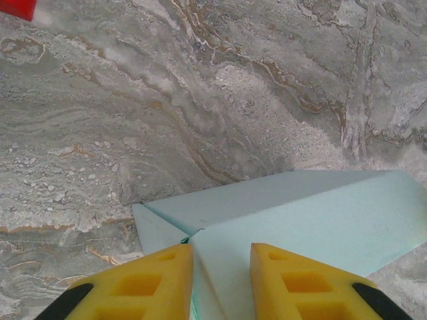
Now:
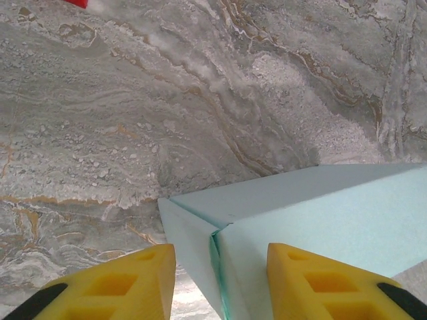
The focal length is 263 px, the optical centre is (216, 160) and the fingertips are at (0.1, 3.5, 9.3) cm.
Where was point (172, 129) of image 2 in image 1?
[133, 146]
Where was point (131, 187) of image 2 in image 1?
[90, 209]
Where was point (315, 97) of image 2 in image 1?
[280, 105]
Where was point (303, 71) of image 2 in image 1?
[267, 80]
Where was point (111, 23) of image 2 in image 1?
[61, 36]
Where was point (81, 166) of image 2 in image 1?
[33, 191]
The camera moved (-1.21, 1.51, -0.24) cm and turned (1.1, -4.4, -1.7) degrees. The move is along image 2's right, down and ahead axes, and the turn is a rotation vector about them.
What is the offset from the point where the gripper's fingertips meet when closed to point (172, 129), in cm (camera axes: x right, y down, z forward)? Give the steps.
Same point in image 1: (133, 146)
Lens distortion: small
With the camera's turn undone = (133, 146) rotated by (-1.1, 4.4, 1.7) degrees = (155, 149)
Disparity in y = 149 − 129 = 20 px
Pixels from centre = 149 − 160 = -11 px
Depth = (focal length × move down − pixels from centre × move ahead) / disparity = (263 × 1.51 − (-11) × (-0.24)) / 20 = (397.13 − 2.64) / 20 = 394.49 / 20 = 19.7 cm
Right of the camera = (x − centre x) × depth / focal length = (172 − 216) × 19.7 / 263 = -3.3 cm
Down from the camera = (y − centre y) × depth / focal length = (129 − 160) × 19.7 / 263 = -2.3 cm
From the fingertips = (right, down, depth) − fingertips = (-3.3, -2.3, 19.7) − (0.1, 3.5, 9.3) = (-3.4, -5.8, 10.4) cm
Is that point where the fingertips would close? no
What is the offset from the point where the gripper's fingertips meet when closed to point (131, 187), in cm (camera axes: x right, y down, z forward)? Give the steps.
Same point in image 1: (90, 209)
Lens distortion: small
With the camera's turn undone = (90, 209) rotated by (-1.1, 4.4, 1.7) degrees = (112, 209)
Disparity in y = 209 − 187 = 22 px
Pixels from centre = 209 − 160 = 49 px
Depth = (focal length × move down − pixels from centre × move ahead) / disparity = (263 × 1.51 − 49 × (-0.24)) / 22 = (397.13 − (-11.76)) / 22 = 408.89 / 22 = 18.6 cm
Right of the camera = (x − centre x) × depth / focal length = (131 − 216) × 18.6 / 263 = -6.0 cm
Down from the camera = (y − centre y) × depth / focal length = (187 − 160) × 18.6 / 263 = 1.9 cm
From the fingertips = (right, down, depth) − fingertips = (-6.0, 1.9, 18.6) − (0.1, 3.5, 9.3) = (-6.1, -1.6, 9.3) cm
Is that point where the fingertips would close? no
